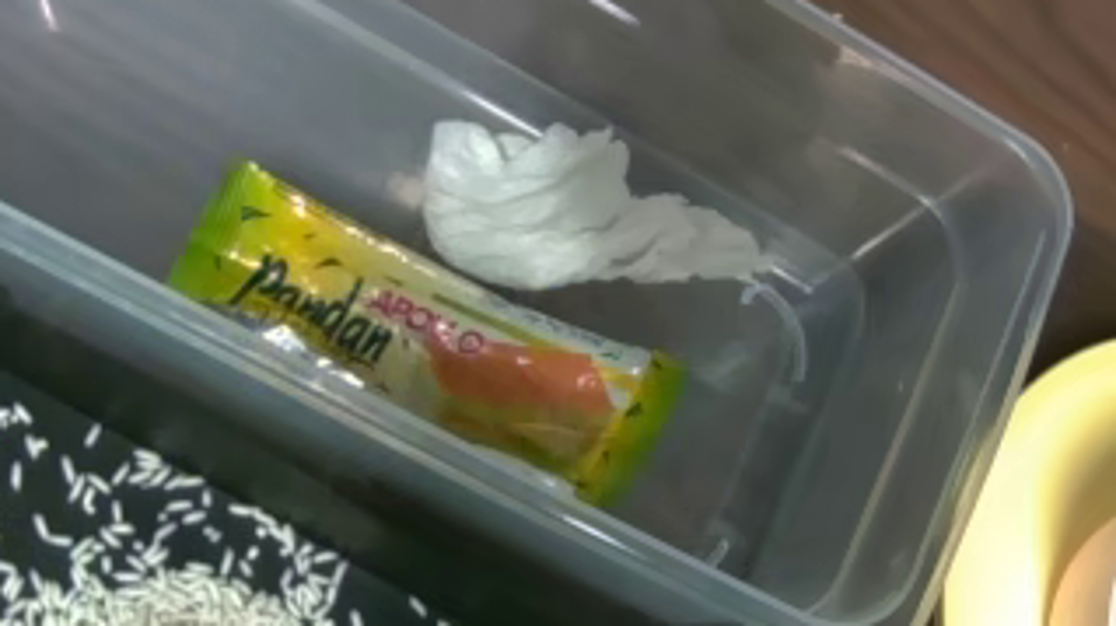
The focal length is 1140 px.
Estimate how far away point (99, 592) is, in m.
0.290
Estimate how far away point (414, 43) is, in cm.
33.6
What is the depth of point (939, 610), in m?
0.341
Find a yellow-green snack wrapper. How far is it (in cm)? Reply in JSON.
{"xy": [551, 393], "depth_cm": 31.0}
